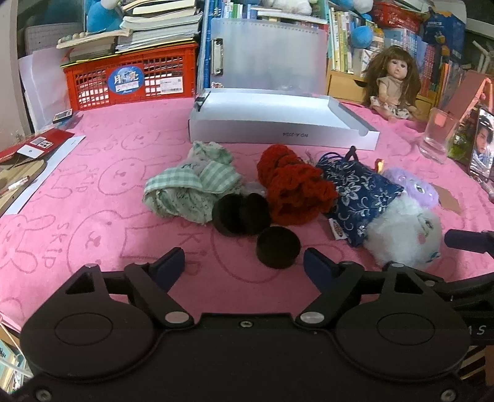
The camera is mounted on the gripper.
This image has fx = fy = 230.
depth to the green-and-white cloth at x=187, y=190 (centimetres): 17.0
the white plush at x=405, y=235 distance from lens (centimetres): 14.1
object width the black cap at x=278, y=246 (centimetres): 3.2
